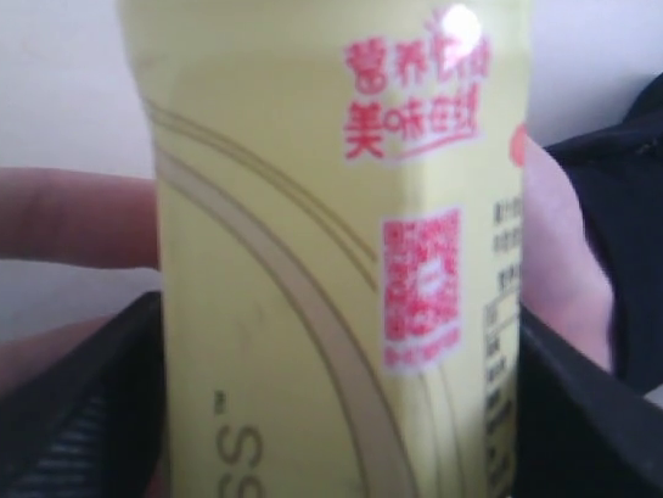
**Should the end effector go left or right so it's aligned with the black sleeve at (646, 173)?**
Right, no doubt.

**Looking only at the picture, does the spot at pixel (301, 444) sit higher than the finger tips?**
No.

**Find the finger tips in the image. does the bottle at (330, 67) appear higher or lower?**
The bottle at (330, 67) is higher in the image.

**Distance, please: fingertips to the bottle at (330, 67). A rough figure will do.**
Distance is 3 in.

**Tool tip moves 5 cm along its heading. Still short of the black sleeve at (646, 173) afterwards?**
yes

